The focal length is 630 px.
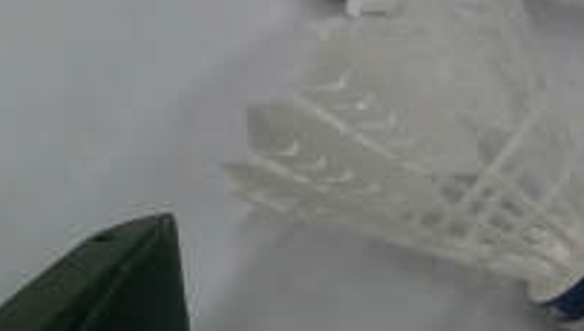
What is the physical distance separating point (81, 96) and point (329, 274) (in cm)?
6.5

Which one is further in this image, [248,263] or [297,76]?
[248,263]

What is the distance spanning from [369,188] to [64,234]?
64 millimetres

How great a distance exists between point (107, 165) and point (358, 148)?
0.06 metres

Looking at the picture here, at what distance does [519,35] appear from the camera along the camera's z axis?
93 millimetres

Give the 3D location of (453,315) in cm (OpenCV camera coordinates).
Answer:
(3.1, 2.9, 11.6)

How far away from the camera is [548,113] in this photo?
9.3cm

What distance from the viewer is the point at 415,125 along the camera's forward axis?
86mm

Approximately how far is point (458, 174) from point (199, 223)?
5.6 centimetres

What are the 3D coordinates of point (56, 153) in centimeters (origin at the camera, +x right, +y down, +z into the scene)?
(-4.6, -0.2, 13.3)

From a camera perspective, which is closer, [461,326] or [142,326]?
[142,326]

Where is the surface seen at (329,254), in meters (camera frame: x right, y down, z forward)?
(0.008, 0.017, 0.122)

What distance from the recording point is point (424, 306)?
11.7 cm

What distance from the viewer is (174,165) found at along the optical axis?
13.2cm

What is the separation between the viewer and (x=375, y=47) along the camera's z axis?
0.267 ft

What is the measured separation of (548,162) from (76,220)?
3.44 inches

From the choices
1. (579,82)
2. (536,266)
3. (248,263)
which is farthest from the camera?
(579,82)

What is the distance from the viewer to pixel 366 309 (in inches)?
4.59

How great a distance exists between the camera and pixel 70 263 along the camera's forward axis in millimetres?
80

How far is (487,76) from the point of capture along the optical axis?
0.09 metres

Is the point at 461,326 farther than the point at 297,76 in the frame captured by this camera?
Yes

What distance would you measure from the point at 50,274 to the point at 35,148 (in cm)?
6.2

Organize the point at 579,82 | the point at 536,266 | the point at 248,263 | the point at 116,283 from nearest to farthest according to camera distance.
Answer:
the point at 116,283, the point at 536,266, the point at 248,263, the point at 579,82
